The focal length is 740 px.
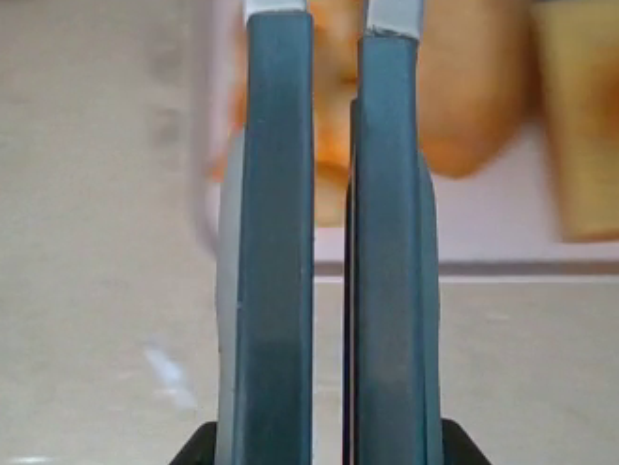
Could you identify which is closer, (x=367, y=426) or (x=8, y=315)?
(x=367, y=426)

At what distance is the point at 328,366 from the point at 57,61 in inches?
7.67

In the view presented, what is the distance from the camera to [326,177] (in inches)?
11.88

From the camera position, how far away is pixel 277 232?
0.075 metres

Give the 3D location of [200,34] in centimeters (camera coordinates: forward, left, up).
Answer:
(34.1, 5.1, 9.2)

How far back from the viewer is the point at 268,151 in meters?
0.077

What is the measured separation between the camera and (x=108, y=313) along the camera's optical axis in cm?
33.7

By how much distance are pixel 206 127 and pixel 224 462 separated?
27.4 cm

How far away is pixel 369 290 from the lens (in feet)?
0.249

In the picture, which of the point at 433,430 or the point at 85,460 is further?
the point at 85,460

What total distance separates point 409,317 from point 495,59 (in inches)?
8.66

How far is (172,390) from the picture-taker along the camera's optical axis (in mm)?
329

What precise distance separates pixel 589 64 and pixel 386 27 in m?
0.208

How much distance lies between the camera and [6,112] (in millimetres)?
356

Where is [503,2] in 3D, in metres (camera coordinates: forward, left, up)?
(0.271, -0.072, 0.086)

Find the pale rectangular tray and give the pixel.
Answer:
[618, 249]

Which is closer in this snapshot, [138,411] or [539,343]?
[539,343]

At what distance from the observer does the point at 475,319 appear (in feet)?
1.023
